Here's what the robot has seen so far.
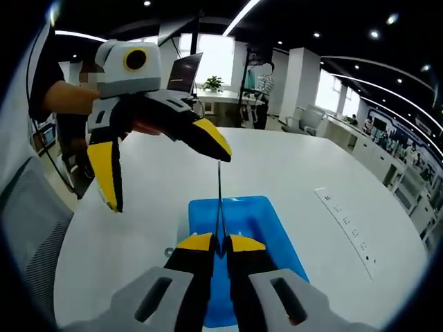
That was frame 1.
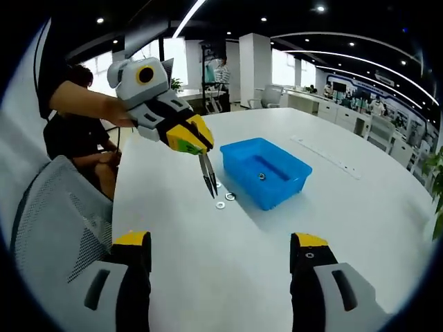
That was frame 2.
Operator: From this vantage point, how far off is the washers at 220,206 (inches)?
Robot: 9.8 in
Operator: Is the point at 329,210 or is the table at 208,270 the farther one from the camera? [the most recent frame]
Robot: the point at 329,210
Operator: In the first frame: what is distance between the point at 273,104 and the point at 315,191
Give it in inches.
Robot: 184.2 in
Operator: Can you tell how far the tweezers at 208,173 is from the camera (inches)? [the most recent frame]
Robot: 7.3 in
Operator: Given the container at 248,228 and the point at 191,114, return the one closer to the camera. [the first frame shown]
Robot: the point at 191,114
